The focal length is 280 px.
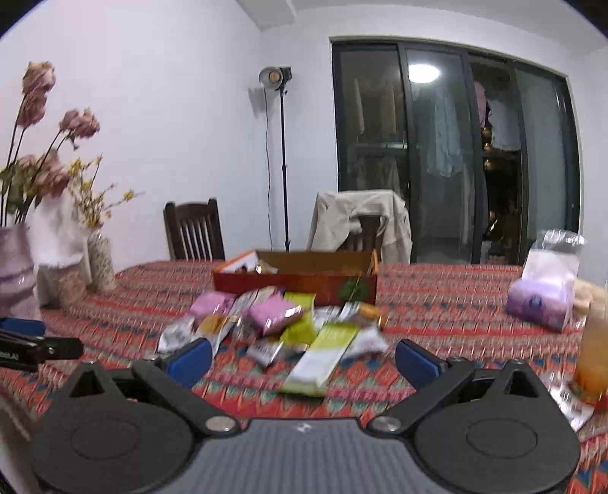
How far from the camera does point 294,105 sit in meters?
1.842

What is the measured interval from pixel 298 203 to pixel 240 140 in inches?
25.00

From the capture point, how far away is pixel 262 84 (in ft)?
5.408

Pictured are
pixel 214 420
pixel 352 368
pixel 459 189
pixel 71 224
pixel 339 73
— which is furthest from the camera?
pixel 459 189

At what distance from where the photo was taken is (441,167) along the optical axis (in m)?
2.072

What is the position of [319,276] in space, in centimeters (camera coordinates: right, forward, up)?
(2.5, 50.1, -0.2)

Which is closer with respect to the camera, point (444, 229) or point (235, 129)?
point (235, 129)

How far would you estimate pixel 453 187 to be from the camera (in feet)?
6.951

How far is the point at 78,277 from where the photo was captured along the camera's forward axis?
55.2 cm

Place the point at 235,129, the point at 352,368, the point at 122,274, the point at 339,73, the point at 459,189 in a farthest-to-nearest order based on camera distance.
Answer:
the point at 459,189 > the point at 339,73 > the point at 235,129 > the point at 122,274 > the point at 352,368

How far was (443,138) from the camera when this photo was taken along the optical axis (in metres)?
1.976

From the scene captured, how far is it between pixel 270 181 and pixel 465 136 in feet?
5.584

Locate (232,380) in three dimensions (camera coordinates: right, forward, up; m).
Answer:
(-0.086, 0.311, -0.125)

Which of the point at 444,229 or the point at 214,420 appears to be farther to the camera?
the point at 444,229

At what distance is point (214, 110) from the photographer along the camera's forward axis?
51.53 inches

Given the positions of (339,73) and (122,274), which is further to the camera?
(339,73)

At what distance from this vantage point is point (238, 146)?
1.592 m

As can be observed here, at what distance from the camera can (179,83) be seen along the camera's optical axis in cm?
99.5

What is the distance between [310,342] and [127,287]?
59.0 cm

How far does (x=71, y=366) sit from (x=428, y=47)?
8.923ft

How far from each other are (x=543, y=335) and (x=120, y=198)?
46.87 inches

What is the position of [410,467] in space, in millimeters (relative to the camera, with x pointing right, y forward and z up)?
(20, 41, -36)

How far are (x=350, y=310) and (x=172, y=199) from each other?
97.2 centimetres
